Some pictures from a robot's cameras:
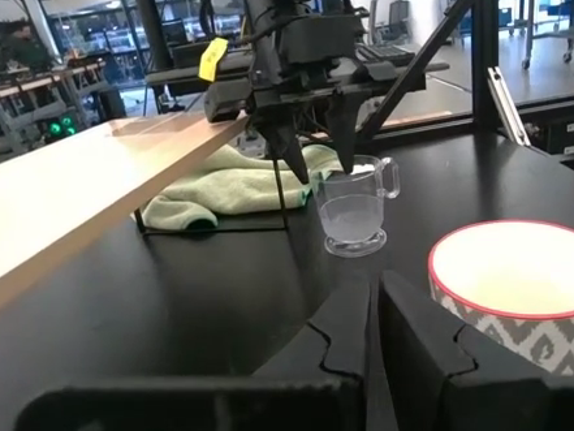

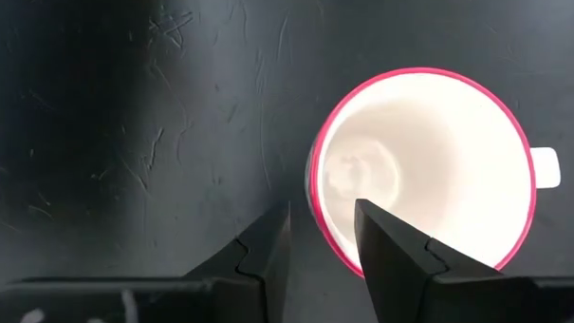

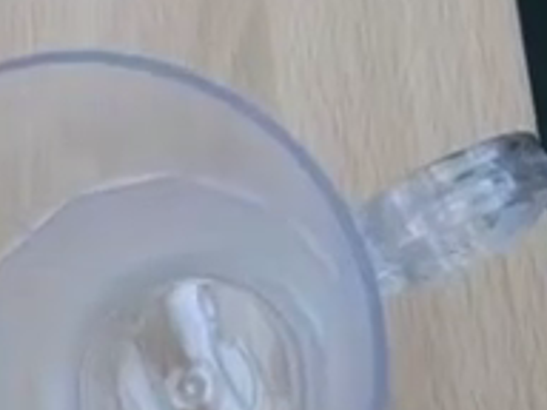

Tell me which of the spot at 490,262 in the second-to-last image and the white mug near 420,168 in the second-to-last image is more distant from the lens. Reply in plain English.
Depth comparison of the spot at 490,262 in the second-to-last image and the white mug near 420,168 in the second-to-last image: the farther is the white mug near 420,168 in the second-to-last image.
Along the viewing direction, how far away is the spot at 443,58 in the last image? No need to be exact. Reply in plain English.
The distance from the camera to the spot at 443,58 in the last image is 184 millimeters.
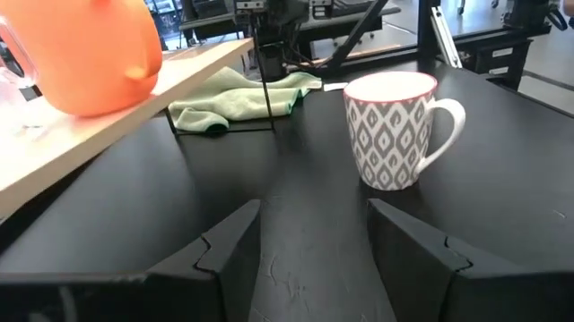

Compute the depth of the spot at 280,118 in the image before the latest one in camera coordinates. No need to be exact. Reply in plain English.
Measured from the camera, the spot at 280,118 in the image before the latest one is 185 millimeters away.
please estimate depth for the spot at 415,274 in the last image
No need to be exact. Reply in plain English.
The z-distance from the camera to the spot at 415,274 in the last image is 73 millimeters.
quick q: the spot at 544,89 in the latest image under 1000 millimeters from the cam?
nope
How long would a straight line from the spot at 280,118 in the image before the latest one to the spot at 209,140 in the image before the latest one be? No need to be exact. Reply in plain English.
The spot at 280,118 in the image before the latest one and the spot at 209,140 in the image before the latest one sit about 15 millimeters from each other.
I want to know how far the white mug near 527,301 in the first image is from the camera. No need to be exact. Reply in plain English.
The white mug near 527,301 in the first image is at a depth of 162 millimeters.
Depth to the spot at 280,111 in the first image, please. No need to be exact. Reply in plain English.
Seen from the camera, the spot at 280,111 in the first image lies at a depth of 377 millimeters.
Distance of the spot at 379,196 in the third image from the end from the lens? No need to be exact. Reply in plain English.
Seen from the camera, the spot at 379,196 in the third image from the end lies at a depth of 185 millimeters.
